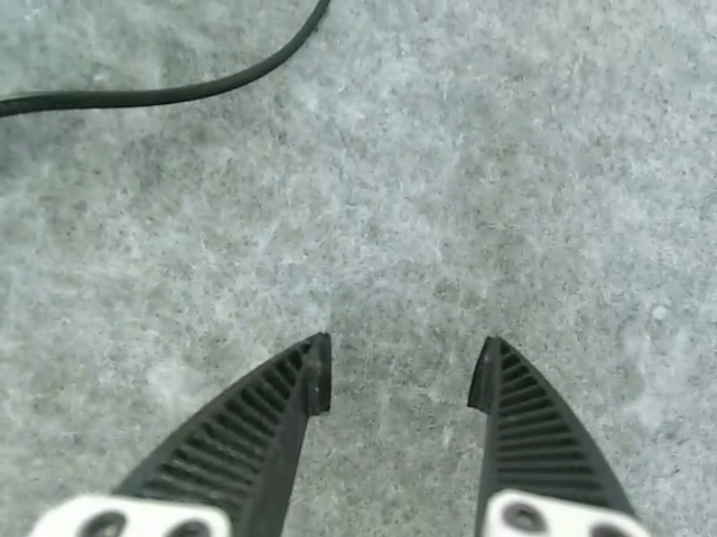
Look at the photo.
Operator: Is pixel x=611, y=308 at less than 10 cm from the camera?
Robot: no
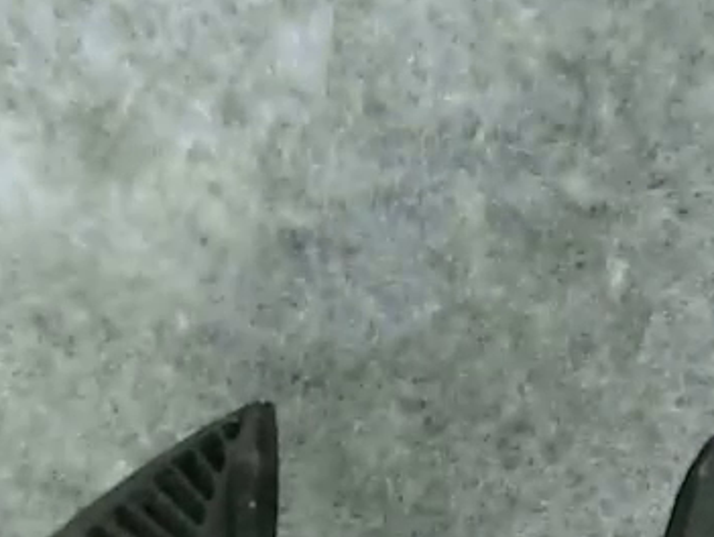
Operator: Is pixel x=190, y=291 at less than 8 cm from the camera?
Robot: no
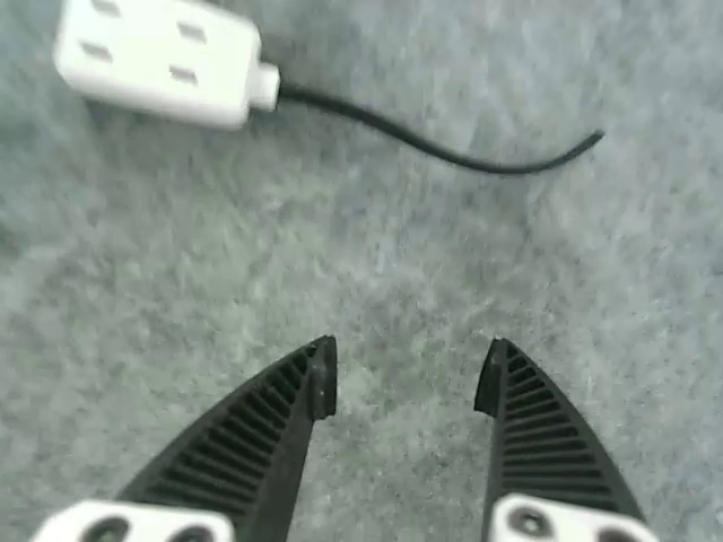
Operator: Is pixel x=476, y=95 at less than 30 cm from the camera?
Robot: yes
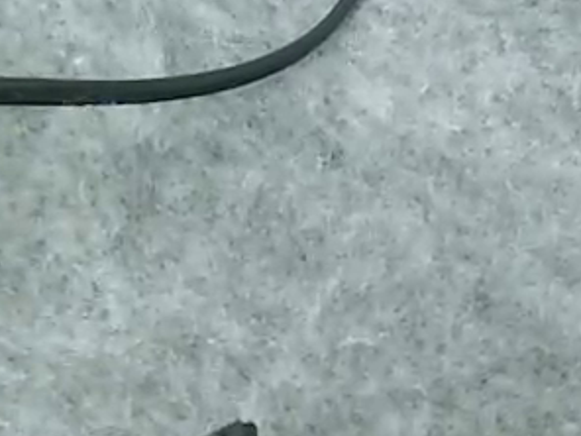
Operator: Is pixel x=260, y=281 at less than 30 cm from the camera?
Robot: yes
